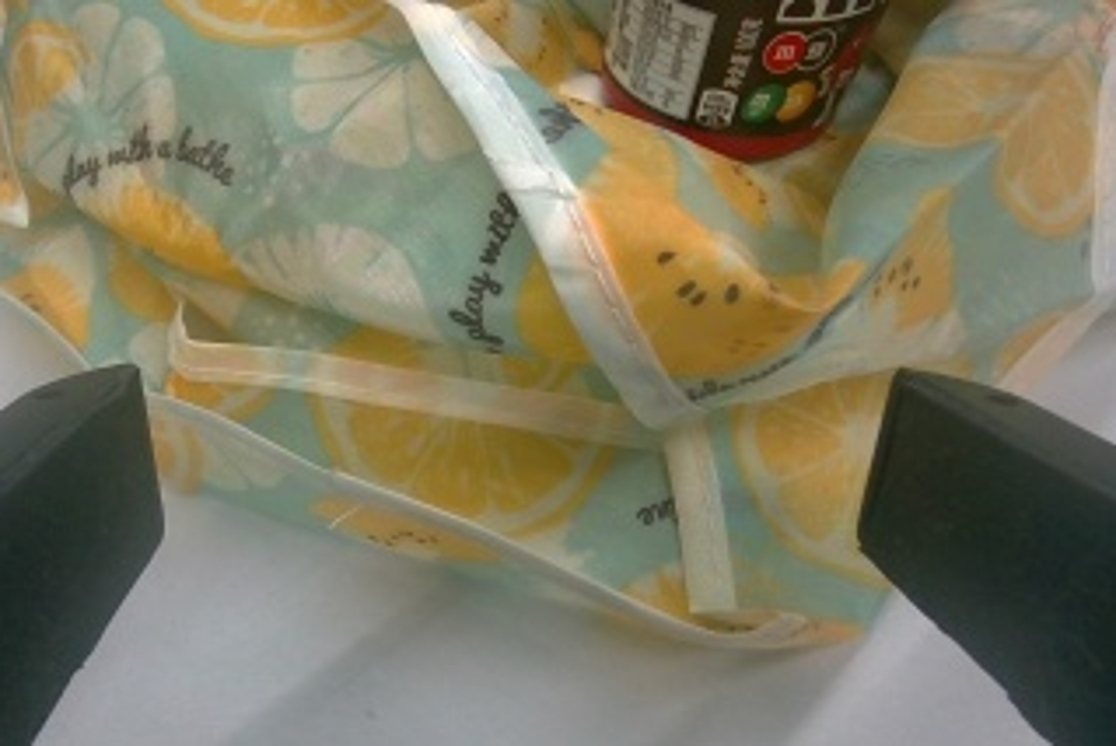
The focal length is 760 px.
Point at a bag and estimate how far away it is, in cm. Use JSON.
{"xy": [516, 337], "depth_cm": 10.4}
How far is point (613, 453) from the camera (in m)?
0.131
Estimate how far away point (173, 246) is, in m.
0.130
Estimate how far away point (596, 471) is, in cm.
13.1
